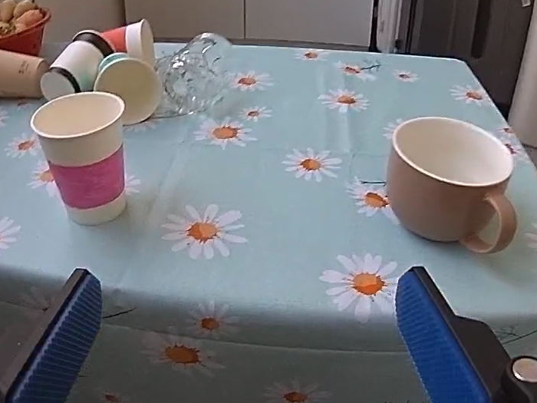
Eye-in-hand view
If a cursor moved straight across the picture from left to right, would it pass the tan mug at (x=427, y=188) before the pink-sleeved paper cup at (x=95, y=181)?
No

In a mirror-image copy of this photo, is the pink-sleeved paper cup to the left or right of the tan mug?
Right

